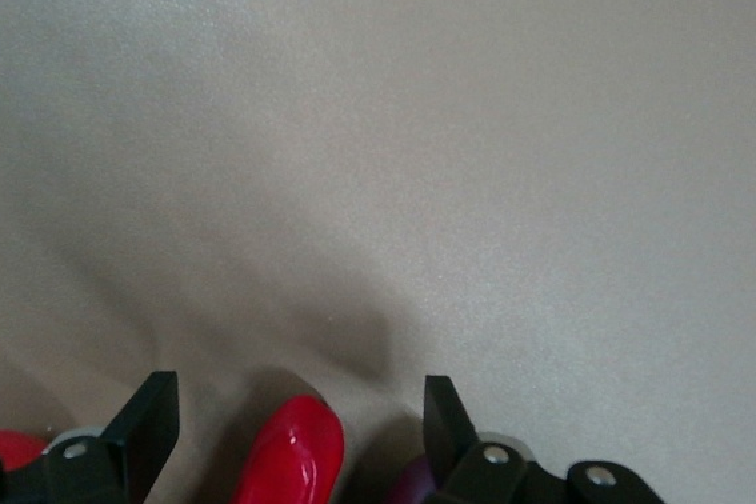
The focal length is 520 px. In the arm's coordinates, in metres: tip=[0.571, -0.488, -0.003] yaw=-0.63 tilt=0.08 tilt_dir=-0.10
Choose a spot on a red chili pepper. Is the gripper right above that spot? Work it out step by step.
Red chili pepper: pixel (291, 464)
Spot straight below the gripper: (301, 413)
Offset right in the picture ≈ -0.003 m
Offset up in the picture ≈ 0.000 m
Picture right, in the arm's axes = (cos(yaw), sin(yaw)) = (cos(-0.63), sin(-0.63)) = (0.808, -0.589)
Picture up, in the arm's axes = (-sin(yaw), cos(yaw)) = (0.589, 0.808)
Move = offset right × picture right + offset up × picture up = -0.003 × (0.808, -0.589) + 0.000 × (0.589, 0.808) = (-0.002, 0.002) m
New position = tip + move = (0.571, -0.488) + (-0.002, 0.002) = (0.569, -0.486) m
Distance to move = √((-0.002)² + 0.002²) = 0.003 m
Lined up (within 0.02 m)? 0.003 < 0.02, so yes
